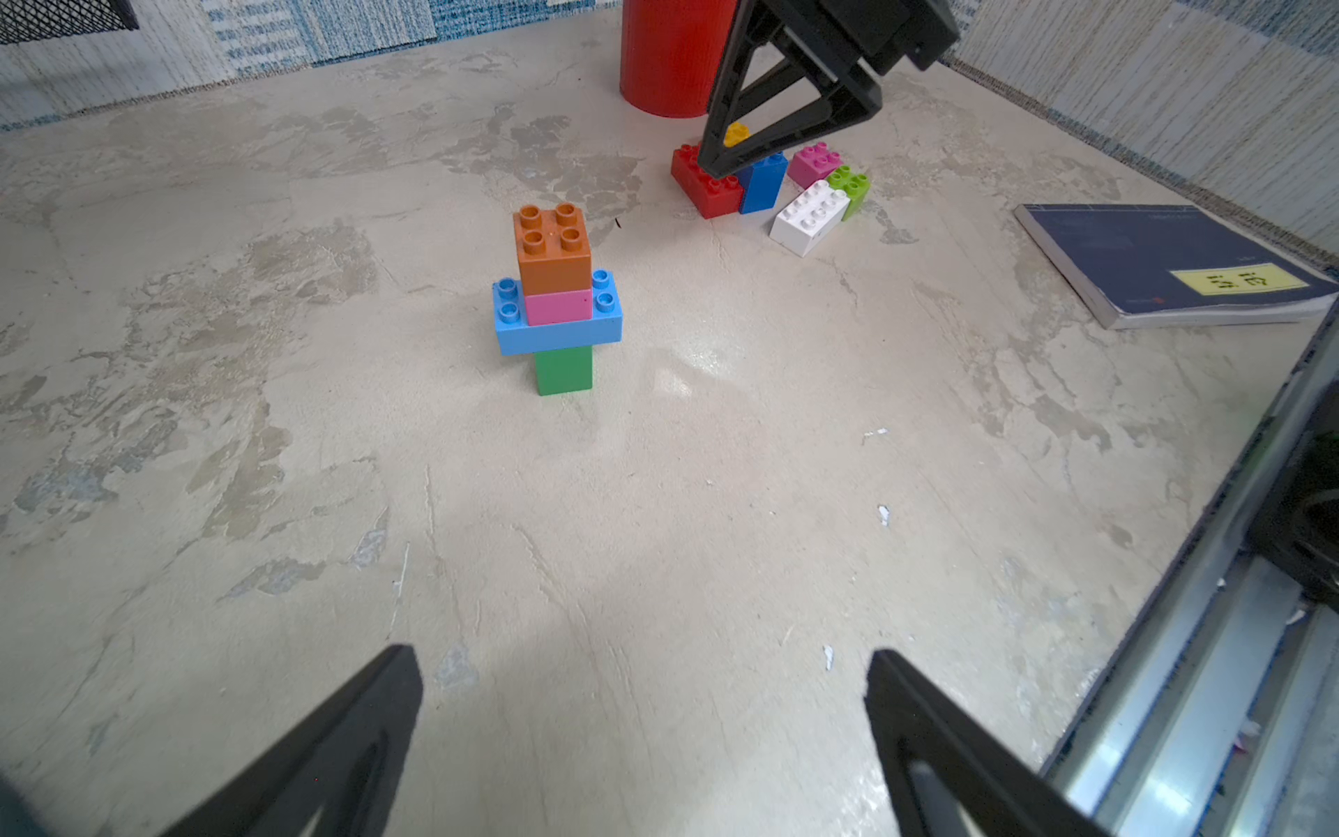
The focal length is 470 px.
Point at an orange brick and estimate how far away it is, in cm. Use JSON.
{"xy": [551, 234], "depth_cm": 20.0}
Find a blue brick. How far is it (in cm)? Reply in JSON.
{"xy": [523, 338], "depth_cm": 22.5}
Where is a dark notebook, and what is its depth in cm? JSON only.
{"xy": [1155, 266], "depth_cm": 36.8}
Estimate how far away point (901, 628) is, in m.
0.22
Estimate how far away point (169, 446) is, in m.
0.24
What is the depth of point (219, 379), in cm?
26.2
